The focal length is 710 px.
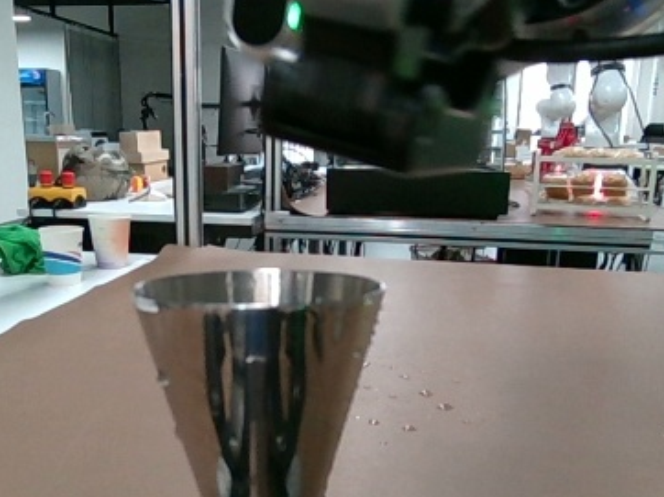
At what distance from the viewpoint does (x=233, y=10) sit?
221 mm

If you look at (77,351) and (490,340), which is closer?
(77,351)

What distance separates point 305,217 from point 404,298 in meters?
0.909

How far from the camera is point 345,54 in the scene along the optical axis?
185mm

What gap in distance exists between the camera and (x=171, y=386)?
0.116 metres

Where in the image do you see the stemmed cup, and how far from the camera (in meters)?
(255, 397), 0.112 meters

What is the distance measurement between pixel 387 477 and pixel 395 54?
0.364 m

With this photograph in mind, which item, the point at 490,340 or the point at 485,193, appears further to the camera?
the point at 485,193

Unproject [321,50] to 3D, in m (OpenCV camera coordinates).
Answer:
(-0.003, -0.050, 0.187)

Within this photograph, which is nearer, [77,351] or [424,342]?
[77,351]

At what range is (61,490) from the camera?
0.447 meters

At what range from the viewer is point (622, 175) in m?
2.084

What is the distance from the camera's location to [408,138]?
0.187 meters

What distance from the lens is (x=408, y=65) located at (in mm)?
182

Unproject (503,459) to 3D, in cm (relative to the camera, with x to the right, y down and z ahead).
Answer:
(12.5, 15.4, 51.2)

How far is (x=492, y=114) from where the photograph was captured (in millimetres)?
211

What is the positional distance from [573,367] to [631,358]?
80 millimetres

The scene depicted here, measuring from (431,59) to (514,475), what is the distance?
381mm
